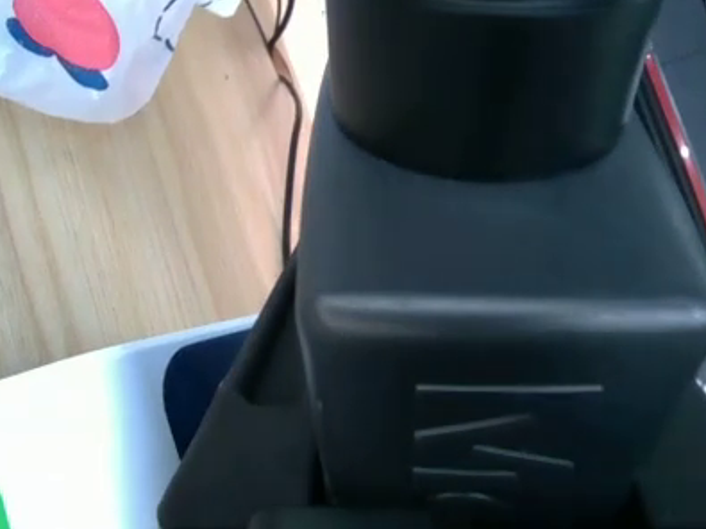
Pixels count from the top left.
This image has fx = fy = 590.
> How far does the spot at pixel (308, 83) lie from the point of view of this shot? Round it.
21 in
> How far away from the viewer does the spot at pixel (213, 374) sit? Round it.
5 in
> camera to the spot at pixel (176, 435) distance pls
Round it.
4 in
> The spot at pixel (154, 460) is how far from the camera? Round it.
4 in
> Estimate the real-world distance between the spot at pixel (308, 83) and the spot at pixel (176, 435). Round it.
18 in
> Estimate, in the real 3D scene, the distance from the spot at pixel (213, 374) to the spot at pixel (154, 460). Round it.
1 in
